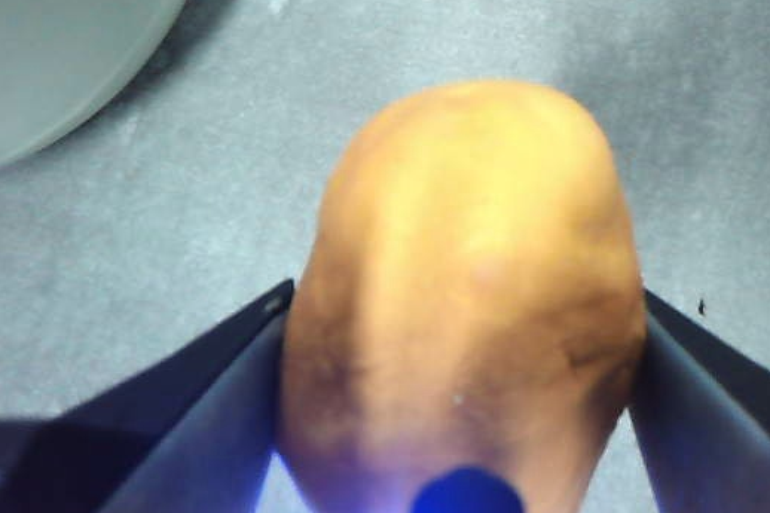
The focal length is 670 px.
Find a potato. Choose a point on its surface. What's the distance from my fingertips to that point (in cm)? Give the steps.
Where the fingertips would meet: at (457, 296), depth ≈ 13.4 cm
Potato: at (470, 257), depth ≈ 8.7 cm
Ahead = object depth - fingertip depth = 8.7 - 13.4 = -4.7 cm
Right of the fingertips ≈ 0.2 cm
Down from the fingertips ≈ -1.4 cm
Distance = sqrt(ahead^2 + right^2 + down^2) = sqrt((-4.7)^2 + 0.2^2 + (-1.4)^2) = 4.9 cm
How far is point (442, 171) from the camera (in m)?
0.093
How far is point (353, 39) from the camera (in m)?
0.274
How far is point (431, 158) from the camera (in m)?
0.095
